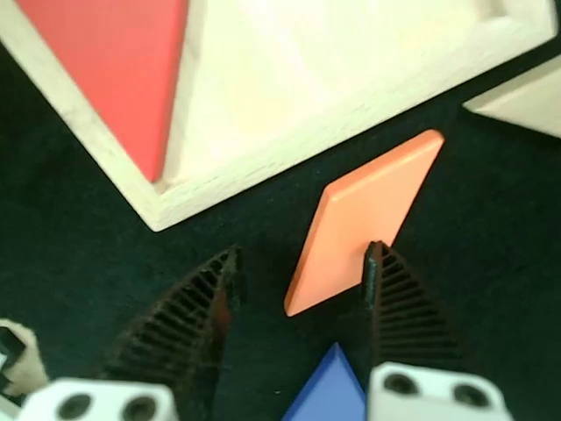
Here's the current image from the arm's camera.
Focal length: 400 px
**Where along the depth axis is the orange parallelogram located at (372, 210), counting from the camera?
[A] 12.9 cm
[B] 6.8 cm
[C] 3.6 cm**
[A] 12.9 cm

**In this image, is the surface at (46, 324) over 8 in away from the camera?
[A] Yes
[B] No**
[B] No

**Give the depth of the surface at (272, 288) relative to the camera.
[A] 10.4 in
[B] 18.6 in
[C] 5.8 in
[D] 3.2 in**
[C] 5.8 in

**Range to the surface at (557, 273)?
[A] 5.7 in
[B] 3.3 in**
[A] 5.7 in

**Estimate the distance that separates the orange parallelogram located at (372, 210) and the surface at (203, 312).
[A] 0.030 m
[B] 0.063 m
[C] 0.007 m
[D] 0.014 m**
[B] 0.063 m

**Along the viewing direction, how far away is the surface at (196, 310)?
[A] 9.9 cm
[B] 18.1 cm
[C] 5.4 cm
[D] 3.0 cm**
[A] 9.9 cm

